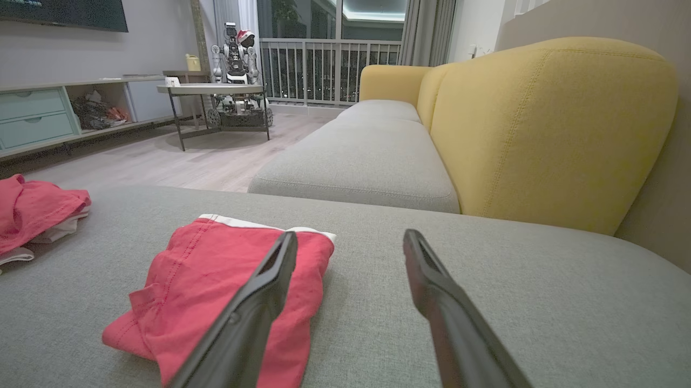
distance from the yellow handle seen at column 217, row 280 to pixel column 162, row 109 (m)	Not visible
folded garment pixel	column 215, row 264
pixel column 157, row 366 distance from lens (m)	0.2
